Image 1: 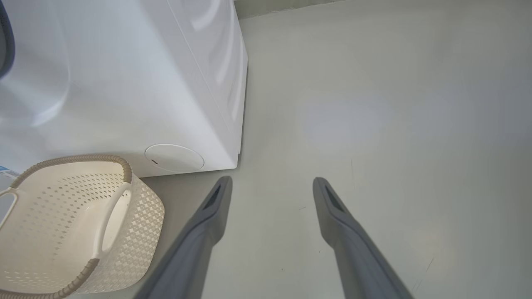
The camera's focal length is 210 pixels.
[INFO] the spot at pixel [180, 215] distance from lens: 41.6 cm
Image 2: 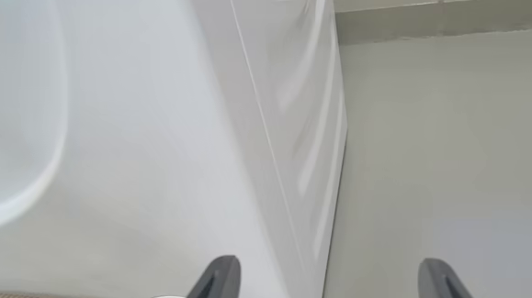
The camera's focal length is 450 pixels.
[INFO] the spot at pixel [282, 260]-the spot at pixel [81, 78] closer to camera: the spot at pixel [81, 78]
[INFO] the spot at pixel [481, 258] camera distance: 49.2 cm
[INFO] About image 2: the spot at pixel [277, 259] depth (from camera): 34.4 cm
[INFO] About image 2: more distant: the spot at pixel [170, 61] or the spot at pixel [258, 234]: the spot at pixel [258, 234]
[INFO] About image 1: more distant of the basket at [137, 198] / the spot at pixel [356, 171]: the spot at pixel [356, 171]
